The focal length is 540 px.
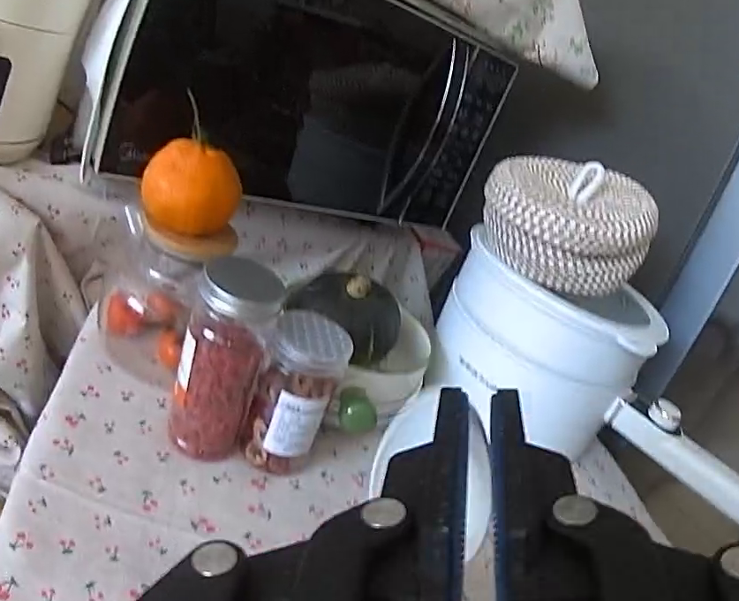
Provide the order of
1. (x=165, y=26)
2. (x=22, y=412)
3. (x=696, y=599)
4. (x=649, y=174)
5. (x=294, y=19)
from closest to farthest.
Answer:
(x=696, y=599) < (x=165, y=26) < (x=294, y=19) < (x=22, y=412) < (x=649, y=174)

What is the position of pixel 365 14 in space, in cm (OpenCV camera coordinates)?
(-1.5, -28.1, 48.9)

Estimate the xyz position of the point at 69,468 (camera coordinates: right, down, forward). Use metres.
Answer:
(-0.213, 0.116, 0.323)

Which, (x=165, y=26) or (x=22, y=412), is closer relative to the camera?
(x=165, y=26)

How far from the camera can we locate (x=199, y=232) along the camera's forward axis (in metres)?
0.406

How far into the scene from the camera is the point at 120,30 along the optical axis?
402mm

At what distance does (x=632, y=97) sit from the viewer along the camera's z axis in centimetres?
66.3

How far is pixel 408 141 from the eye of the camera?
2.016ft

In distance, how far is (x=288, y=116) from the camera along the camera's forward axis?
52.3 centimetres

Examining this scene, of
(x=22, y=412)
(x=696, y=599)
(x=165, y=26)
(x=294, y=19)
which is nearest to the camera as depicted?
(x=696, y=599)

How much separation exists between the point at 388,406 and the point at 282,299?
0.167 m

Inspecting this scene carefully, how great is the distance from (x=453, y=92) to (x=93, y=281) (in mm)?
453

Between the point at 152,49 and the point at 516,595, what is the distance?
47.9 cm

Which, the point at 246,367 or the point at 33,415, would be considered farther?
the point at 33,415

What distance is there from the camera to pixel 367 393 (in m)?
0.449

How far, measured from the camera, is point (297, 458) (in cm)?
40.9

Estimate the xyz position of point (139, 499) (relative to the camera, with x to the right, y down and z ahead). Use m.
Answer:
(-0.162, 0.135, 0.332)

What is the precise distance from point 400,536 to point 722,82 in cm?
72.8

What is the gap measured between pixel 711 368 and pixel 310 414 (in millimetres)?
689

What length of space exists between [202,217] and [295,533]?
0.238 metres

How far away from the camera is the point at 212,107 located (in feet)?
1.559

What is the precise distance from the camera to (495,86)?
61.5 centimetres

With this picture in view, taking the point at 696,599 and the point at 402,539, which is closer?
the point at 696,599
